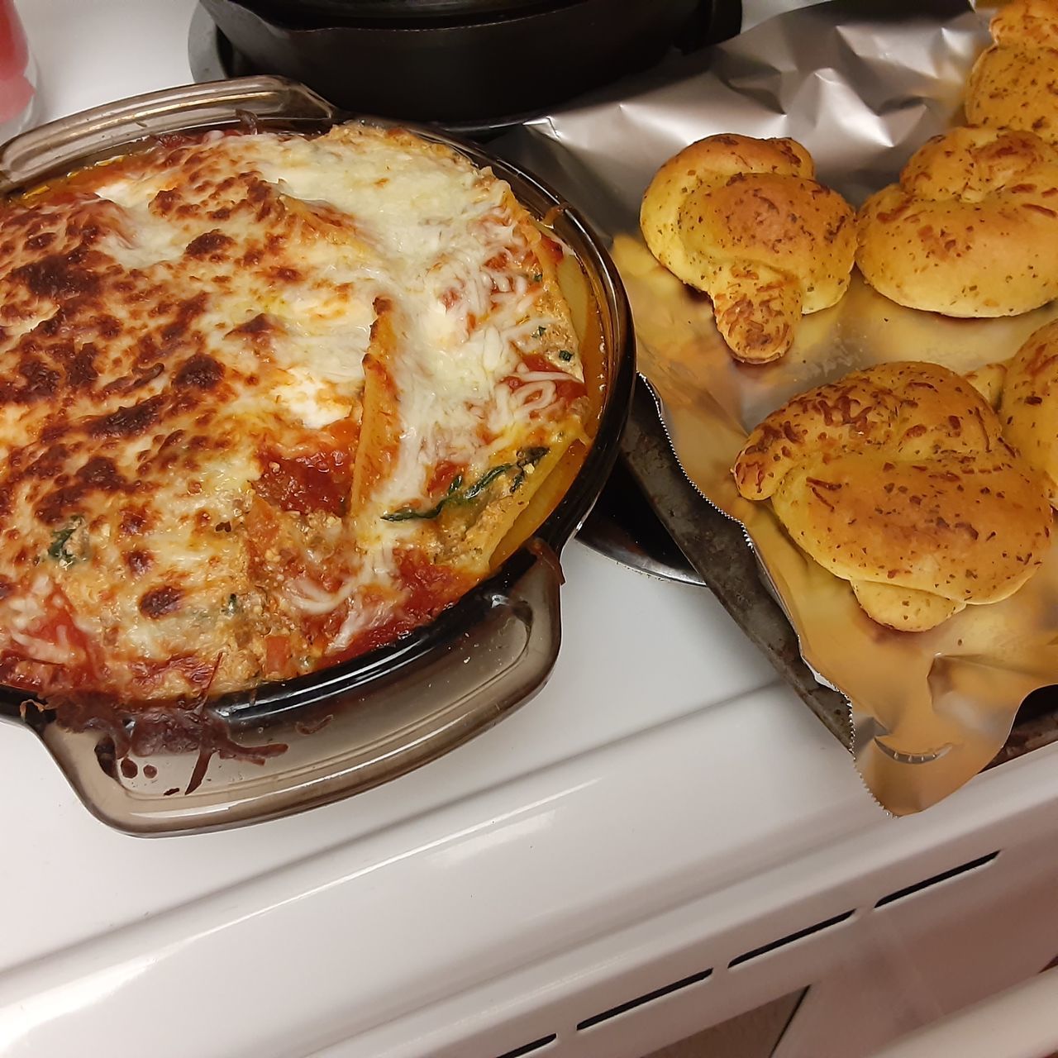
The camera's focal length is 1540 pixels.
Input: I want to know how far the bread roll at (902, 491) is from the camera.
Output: Close to 20.4 inches.
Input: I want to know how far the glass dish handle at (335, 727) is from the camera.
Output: Close to 17.1 inches.
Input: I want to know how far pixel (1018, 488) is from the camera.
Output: Close to 20.7 inches.
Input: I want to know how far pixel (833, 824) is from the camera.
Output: Close to 18.7 inches.
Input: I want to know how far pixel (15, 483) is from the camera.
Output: Close to 18.3 inches.
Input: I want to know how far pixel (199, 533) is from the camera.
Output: Close to 17.8 inches.
